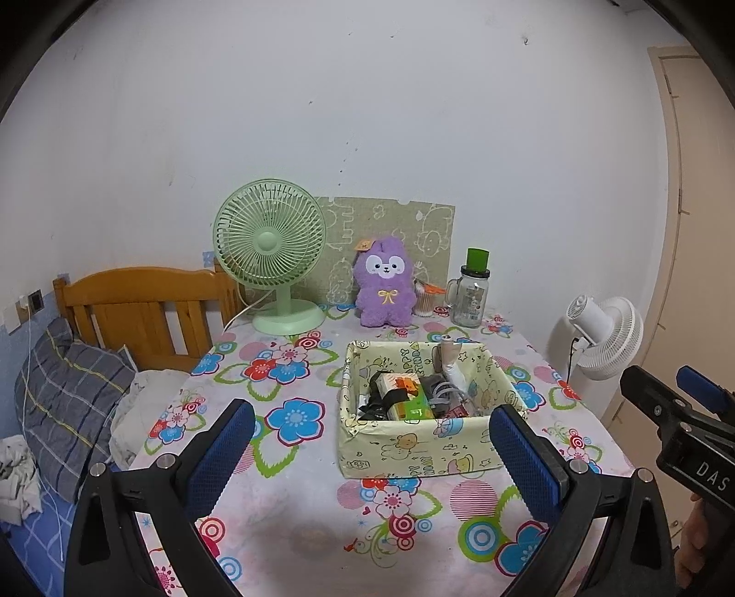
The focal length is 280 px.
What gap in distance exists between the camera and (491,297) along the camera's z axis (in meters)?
0.80

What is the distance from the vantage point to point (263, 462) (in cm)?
29.9

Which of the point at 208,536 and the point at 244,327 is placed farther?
the point at 244,327

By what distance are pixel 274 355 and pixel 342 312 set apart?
248mm

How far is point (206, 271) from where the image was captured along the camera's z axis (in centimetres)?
67.4

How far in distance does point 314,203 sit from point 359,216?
0.22 meters

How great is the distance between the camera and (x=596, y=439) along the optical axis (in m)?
0.31

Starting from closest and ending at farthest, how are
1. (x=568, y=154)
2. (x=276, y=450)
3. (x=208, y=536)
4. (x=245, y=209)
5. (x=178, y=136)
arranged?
1. (x=208, y=536)
2. (x=276, y=450)
3. (x=245, y=209)
4. (x=178, y=136)
5. (x=568, y=154)

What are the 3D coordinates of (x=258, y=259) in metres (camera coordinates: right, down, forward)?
(-0.204, -0.113, 0.483)

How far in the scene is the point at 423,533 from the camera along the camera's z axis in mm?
224

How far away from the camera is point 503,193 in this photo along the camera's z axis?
0.67m

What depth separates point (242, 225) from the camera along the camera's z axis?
45.7 centimetres

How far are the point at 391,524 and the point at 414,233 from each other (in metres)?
0.66

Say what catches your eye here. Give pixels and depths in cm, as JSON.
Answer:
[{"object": "green desk fan", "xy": [271, 250], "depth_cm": 47.7}, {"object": "green lid", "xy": [477, 260], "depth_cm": 61.2}, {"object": "wooden headboard", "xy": [138, 307], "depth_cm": 69.1}, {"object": "pale yellow fabric box", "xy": [425, 448], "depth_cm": 25.8}, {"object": "toothpick holder", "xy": [425, 298], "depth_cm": 69.4}, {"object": "purple plush rabbit", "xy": [385, 289], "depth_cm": 63.6}]

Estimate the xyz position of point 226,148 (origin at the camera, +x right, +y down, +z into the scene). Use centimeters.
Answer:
(-37.8, -45.4, 56.9)

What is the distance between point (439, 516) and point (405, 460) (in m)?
0.08

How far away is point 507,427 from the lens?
0.302 ft

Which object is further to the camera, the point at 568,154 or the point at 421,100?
the point at 568,154
